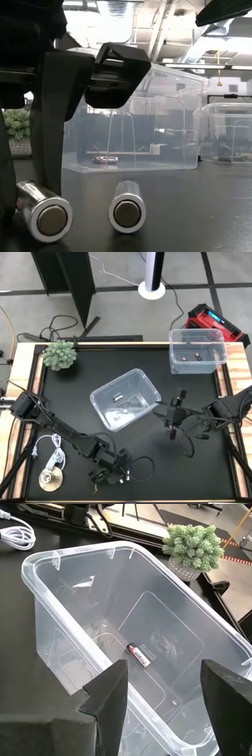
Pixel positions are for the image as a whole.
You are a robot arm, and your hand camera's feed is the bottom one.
lateral correction for the battery @ 140,655:
left
gripper approach offset of the battery @ 140,655:
25.9 centimetres
